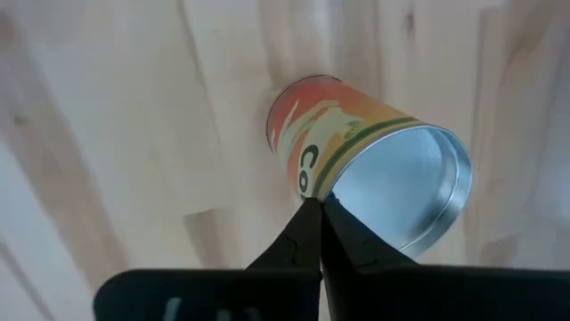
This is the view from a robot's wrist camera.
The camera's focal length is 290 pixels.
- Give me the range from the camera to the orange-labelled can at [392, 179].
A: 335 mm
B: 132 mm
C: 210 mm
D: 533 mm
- B: 132 mm
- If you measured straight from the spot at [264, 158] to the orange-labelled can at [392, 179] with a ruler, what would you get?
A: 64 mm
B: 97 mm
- B: 97 mm
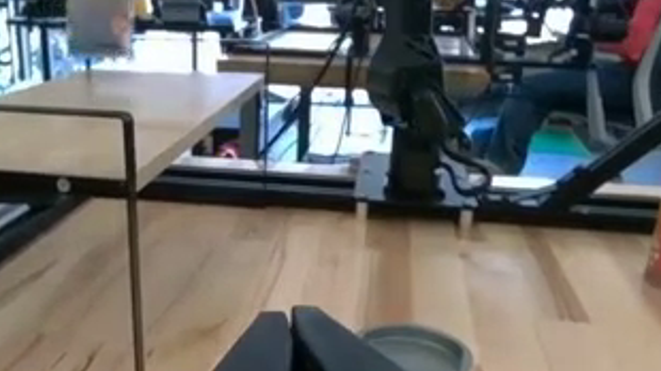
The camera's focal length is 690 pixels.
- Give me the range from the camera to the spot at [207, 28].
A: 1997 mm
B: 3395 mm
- B: 3395 mm
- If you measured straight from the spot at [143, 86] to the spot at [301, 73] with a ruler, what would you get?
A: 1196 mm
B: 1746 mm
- B: 1746 mm
